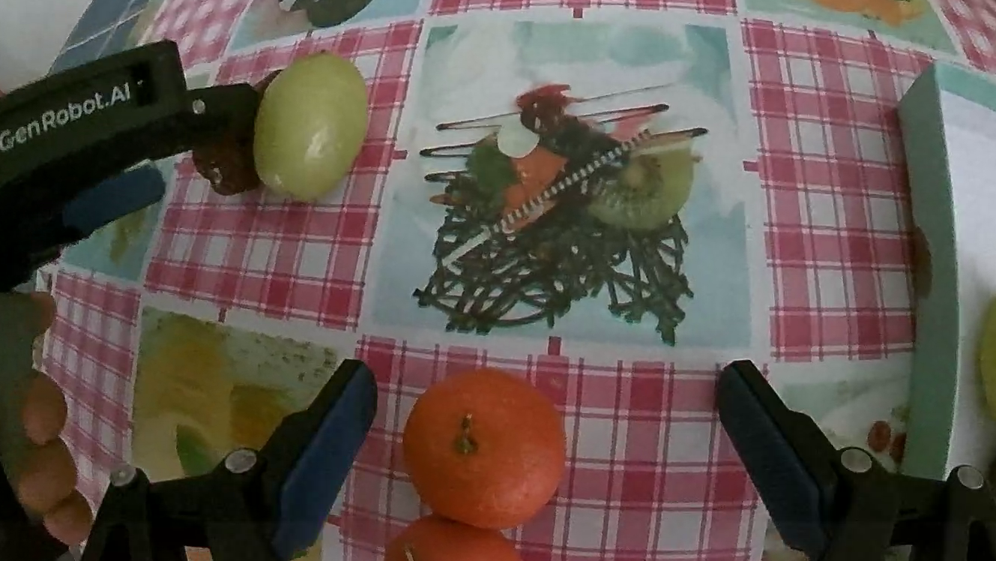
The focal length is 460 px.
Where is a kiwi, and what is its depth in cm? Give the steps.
Position in the image: (648, 193)
Opposite edges: (626, 165), (670, 219)
Span in pixels = √((670 - 626)² + (219 - 165)²) = 70 px
Actual span ≈ 2.2 cm
Depth = focal length × actual span / span in pixels = 460 × 2.2 / 70 = 14.5 cm
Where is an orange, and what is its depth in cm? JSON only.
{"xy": [481, 443], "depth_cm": 9.1}
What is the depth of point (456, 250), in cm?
14.1
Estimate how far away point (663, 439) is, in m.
0.12
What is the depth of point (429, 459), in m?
0.09
